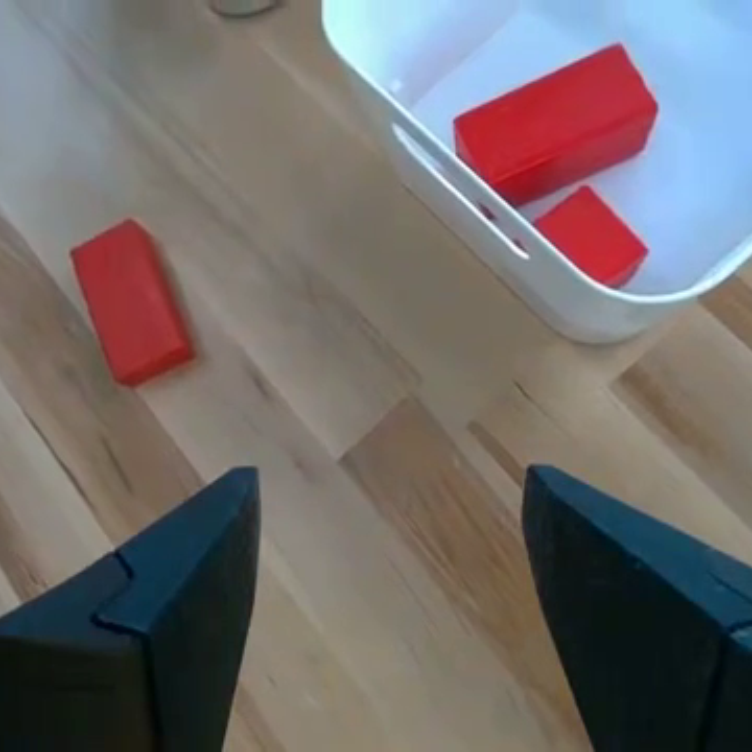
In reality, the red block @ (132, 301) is 3.5 centimeters wide.
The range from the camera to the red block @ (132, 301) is 27.0 centimeters.
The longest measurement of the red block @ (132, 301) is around 6.4 centimeters.
